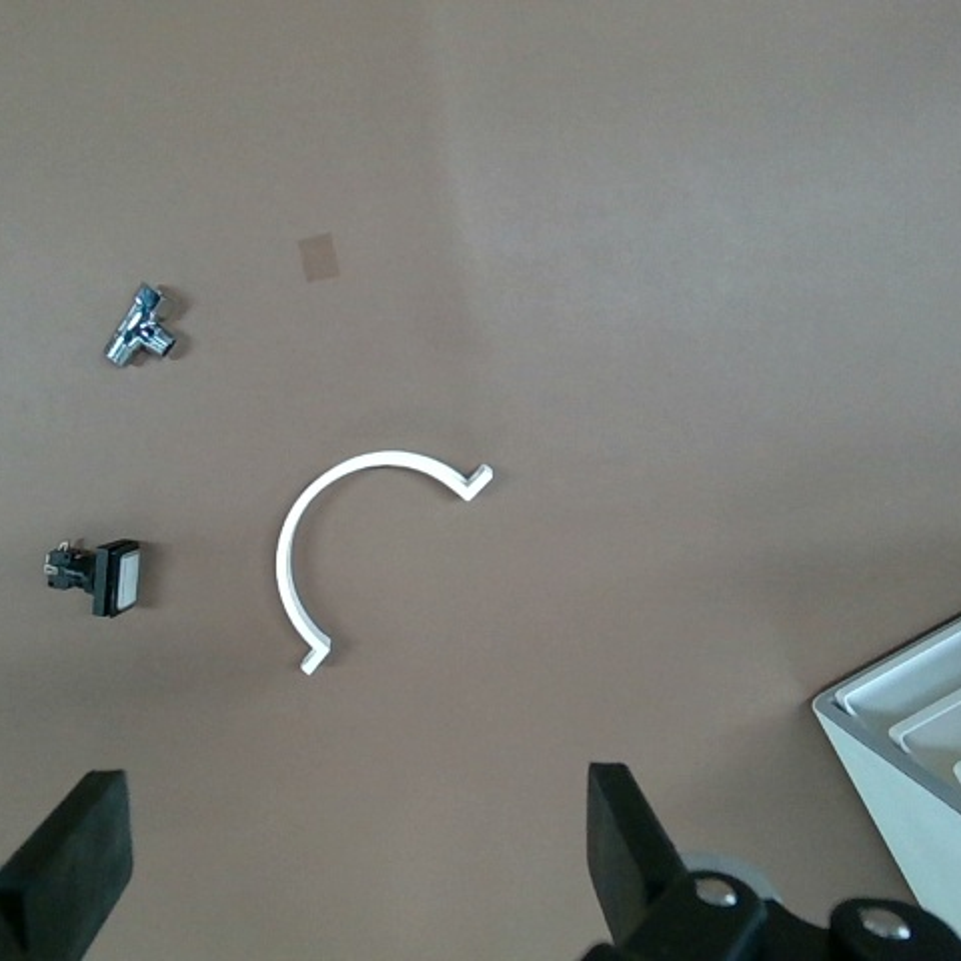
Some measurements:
Prompt: Please say distance from gripper finger tip until the black-and-white switch located at <101, 577>.
Response: 421 millimeters.

Prompt: Please say distance from gripper finger tip until the shiny metal fitting located at <139, 329>.
Response: 442 millimeters.

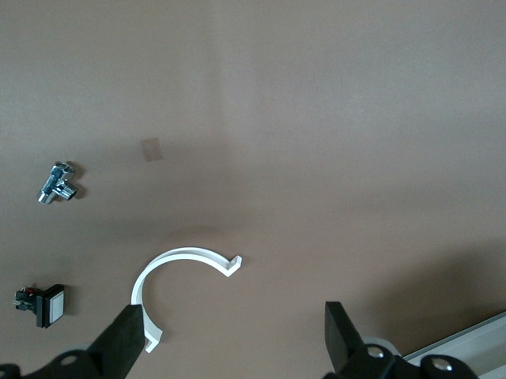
Prompt: Please say distance from gripper finger tip until the chrome fitting located at <57, 181>.
Response: 345 millimeters.

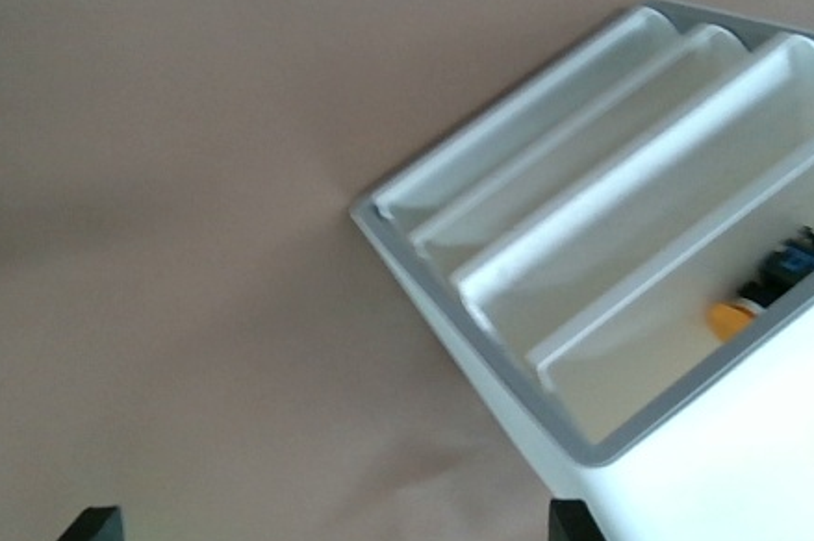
Prompt: Please say distance from gripper finger tip until the button located at <761, 289>.
Response: 308 millimeters.

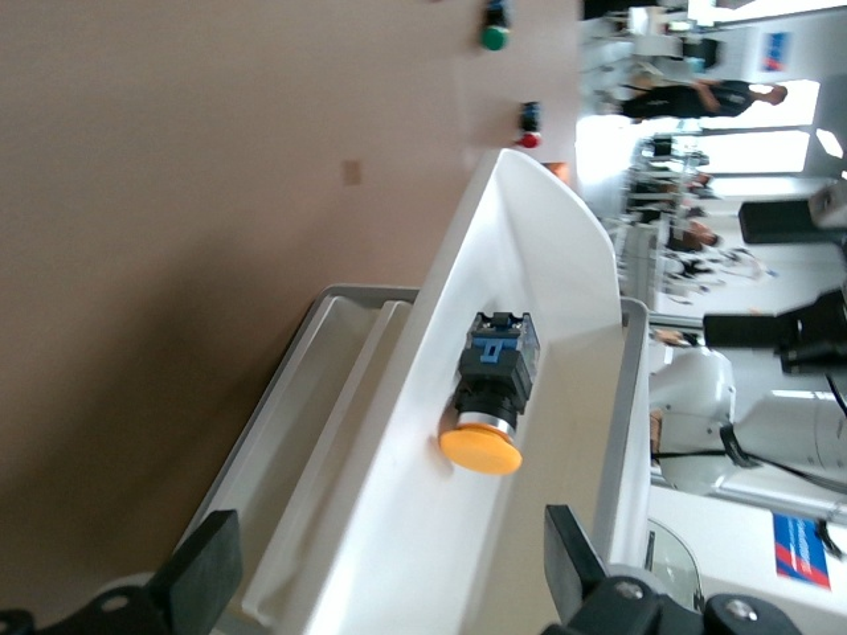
Prompt: Please say distance from gripper finger tip until the button.
Response: 109 millimeters.

